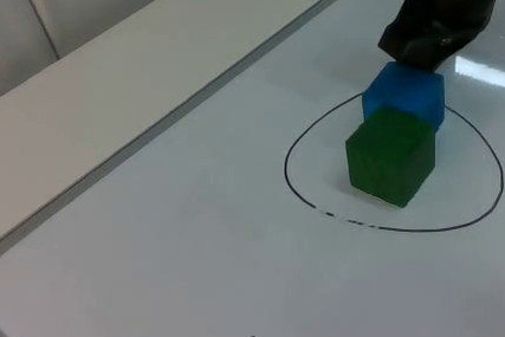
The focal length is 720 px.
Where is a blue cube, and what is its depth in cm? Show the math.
Position in the image: (403, 88)
Endpoints: (368, 88), (444, 100)
Size in the image = sqrt((444 - 368)^2 + (100 - 88)^2) = 77 px
Real size ≈ 6.2 cm
Depth = focal length * real size / size in the image = 720 * 6.2 / 77 = 58.0 cm
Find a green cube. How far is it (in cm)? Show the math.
Position in the image: (393, 147)
Endpoints: (370, 194), (410, 114)
Size in the image = sqrt((410 - 370)^2 + (194 - 114)^2) = 89 px
Real size ≈ 6.8 cm
Depth = focal length * real size / size in the image = 720 * 6.8 / 89 = 55.0 cm
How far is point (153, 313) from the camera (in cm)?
50.7
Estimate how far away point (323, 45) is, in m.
0.712
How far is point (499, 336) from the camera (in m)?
0.459
